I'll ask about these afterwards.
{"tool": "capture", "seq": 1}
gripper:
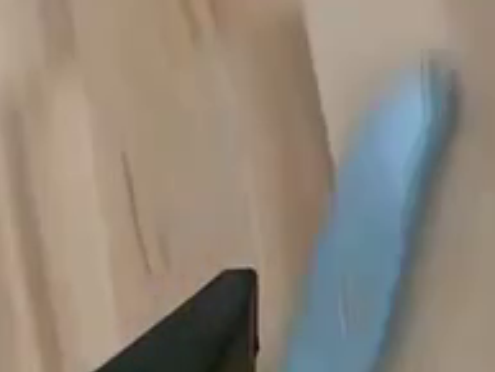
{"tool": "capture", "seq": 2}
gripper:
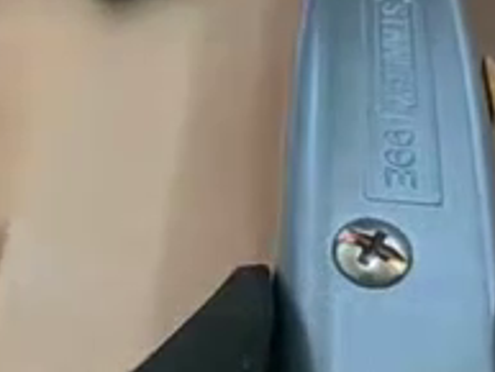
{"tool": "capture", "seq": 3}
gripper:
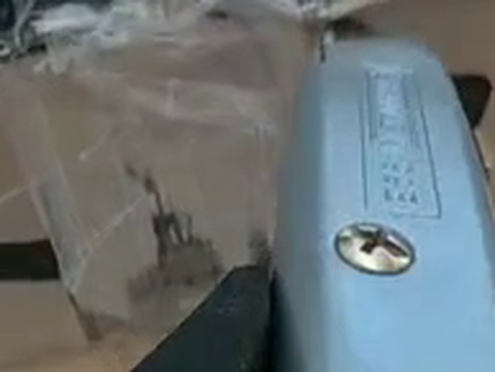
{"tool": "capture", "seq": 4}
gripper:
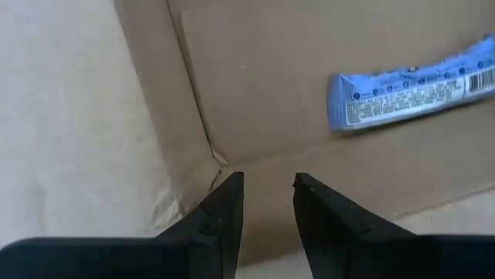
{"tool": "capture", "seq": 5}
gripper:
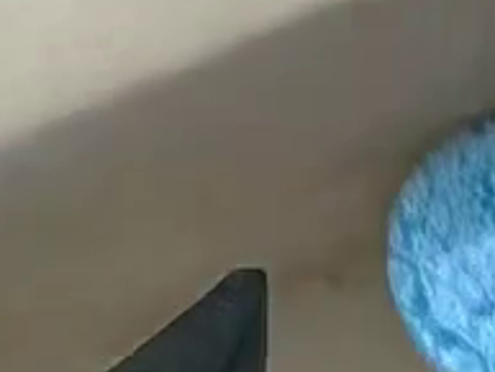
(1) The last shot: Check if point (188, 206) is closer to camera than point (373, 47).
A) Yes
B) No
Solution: B)
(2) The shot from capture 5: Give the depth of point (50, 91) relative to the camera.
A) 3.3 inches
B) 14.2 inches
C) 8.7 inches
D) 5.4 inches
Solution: D)
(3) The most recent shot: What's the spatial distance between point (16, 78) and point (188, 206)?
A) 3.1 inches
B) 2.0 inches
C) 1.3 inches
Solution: B)
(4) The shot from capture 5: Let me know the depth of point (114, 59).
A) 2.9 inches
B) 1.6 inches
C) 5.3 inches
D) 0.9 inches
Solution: C)
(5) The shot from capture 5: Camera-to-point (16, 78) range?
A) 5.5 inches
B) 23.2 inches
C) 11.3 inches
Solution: A)
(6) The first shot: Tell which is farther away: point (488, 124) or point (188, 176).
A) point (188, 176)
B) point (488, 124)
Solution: A)
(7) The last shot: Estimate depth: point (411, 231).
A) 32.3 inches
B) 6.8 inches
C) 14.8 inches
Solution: B)
